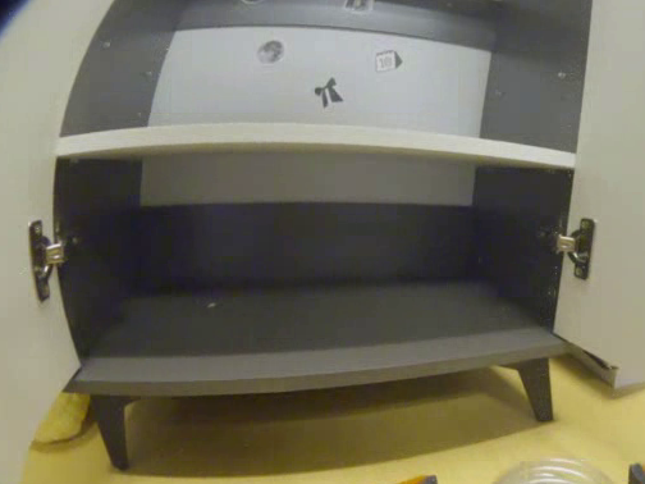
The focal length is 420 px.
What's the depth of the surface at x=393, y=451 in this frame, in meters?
approx. 0.345 meters
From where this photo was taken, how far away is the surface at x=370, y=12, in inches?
approx. 21.3 inches
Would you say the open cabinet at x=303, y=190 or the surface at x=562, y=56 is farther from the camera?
the open cabinet at x=303, y=190
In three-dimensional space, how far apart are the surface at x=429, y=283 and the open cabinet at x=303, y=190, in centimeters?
approx. 23.0 centimeters
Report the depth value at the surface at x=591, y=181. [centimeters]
approx. 30.2 centimeters
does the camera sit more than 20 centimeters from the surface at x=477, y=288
yep
